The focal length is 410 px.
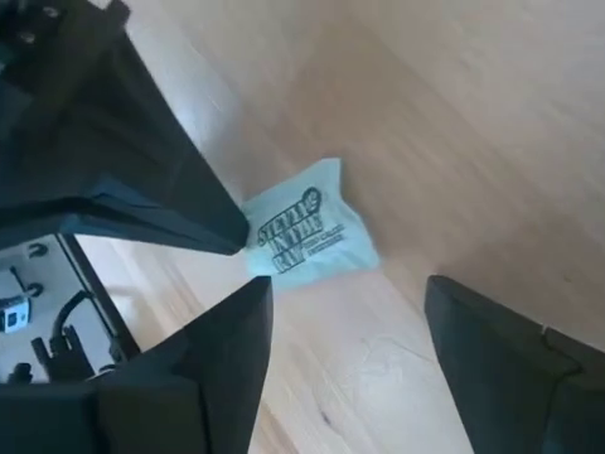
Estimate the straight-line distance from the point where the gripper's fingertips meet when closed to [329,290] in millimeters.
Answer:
22

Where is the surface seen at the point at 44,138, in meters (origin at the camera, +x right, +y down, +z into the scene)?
(-0.058, -0.020, 0.094)

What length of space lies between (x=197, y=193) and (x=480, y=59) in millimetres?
88

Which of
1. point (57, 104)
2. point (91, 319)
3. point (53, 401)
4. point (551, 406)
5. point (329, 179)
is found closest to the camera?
point (53, 401)

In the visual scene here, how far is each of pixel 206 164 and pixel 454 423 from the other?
0.107m

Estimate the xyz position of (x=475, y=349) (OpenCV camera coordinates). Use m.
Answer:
(0.036, 0.025, 0.083)

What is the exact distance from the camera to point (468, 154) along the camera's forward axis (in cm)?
8.9

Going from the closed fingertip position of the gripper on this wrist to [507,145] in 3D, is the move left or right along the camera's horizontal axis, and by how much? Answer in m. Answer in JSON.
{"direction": "right", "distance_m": 0.027}

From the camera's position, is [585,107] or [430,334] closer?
[585,107]

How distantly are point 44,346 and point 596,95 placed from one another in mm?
294

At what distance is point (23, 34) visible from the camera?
0.088 m

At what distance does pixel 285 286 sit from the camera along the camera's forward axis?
142 millimetres

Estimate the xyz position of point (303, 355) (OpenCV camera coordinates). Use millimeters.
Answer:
(0, 46, 146)

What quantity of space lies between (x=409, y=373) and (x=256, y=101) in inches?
3.72

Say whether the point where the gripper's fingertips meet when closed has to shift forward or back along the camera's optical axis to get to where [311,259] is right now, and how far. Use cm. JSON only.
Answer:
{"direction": "forward", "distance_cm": 2.1}

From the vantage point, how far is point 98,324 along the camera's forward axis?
26.8 cm

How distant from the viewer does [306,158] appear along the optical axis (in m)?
0.122

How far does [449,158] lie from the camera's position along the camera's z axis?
0.092 metres

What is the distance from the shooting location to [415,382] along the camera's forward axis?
4.52 inches

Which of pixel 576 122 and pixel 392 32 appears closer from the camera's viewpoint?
pixel 576 122

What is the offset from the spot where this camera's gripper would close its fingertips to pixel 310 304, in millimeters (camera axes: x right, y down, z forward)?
(-13, 7, 28)

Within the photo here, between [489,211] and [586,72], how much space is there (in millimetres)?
32

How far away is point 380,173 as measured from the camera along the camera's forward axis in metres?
0.106

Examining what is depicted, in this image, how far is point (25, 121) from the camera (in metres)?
0.089

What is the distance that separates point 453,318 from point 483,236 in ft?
0.066

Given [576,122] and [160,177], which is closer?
[576,122]

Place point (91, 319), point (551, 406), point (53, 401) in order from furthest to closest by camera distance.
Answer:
1. point (91, 319)
2. point (551, 406)
3. point (53, 401)
